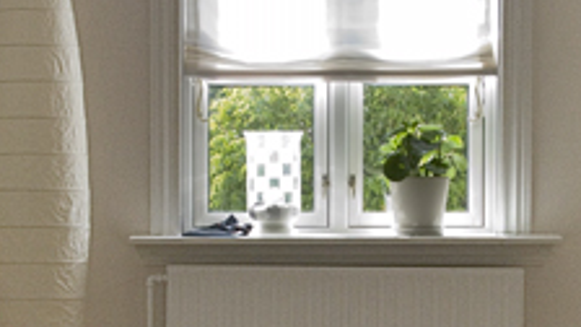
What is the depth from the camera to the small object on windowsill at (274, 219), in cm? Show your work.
Opposite edges: (248, 213), (298, 213)
True size parallel to the image plane ≈ 14.4 cm
Size in the image = 298 − 248 = 50 px
Focal length ≈ 1440 px
Depth = focal length × true size / size in the image = 1440 × 14.4 / 50 = 414.7 cm
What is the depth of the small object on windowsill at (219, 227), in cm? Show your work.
Opposite edges: (185, 231), (251, 231)
True size parallel to the image plane ≈ 19.2 cm
Size in the image = 251 − 185 = 66 px
Depth = focal length × true size / size in the image = 1440 × 19.2 / 66 = 418.9 cm
